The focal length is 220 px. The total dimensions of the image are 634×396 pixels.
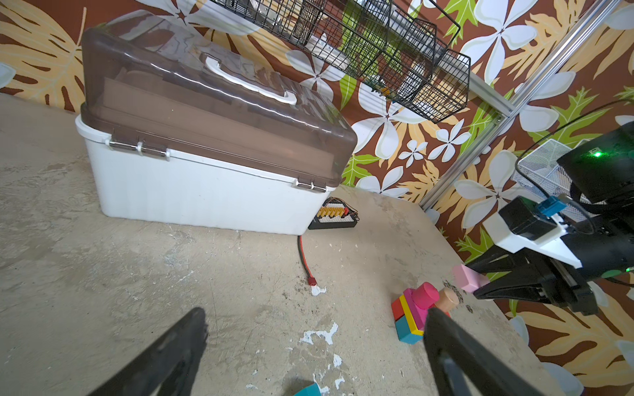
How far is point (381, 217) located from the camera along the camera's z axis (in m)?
0.653

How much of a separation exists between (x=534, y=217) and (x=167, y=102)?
38.3cm

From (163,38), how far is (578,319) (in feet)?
3.089

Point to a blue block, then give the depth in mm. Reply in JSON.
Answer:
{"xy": [405, 331], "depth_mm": 371}

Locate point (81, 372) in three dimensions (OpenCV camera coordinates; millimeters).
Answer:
(-213, 151, 201)

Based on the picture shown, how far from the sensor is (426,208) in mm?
886

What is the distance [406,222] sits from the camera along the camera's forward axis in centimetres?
69.8

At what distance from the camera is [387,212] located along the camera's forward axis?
69.5 centimetres

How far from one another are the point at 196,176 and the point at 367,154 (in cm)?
51.8

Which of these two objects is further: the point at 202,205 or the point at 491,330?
the point at 491,330

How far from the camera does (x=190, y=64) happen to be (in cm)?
23.8

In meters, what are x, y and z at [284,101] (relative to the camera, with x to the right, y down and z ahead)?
(-0.041, -0.116, 0.292)

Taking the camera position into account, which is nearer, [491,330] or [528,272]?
[528,272]

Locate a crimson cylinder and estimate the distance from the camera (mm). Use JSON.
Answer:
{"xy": [425, 294], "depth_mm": 357}

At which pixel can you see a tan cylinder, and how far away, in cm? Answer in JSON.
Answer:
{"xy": [448, 299], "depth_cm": 36.2}

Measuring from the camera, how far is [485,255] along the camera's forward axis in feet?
0.993

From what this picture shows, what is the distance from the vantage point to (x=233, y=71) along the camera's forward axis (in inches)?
11.27

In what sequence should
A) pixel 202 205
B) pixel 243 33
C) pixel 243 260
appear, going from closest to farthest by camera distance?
pixel 202 205, pixel 243 260, pixel 243 33

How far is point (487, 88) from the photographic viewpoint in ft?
1.988

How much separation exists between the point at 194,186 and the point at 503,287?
1.368 ft
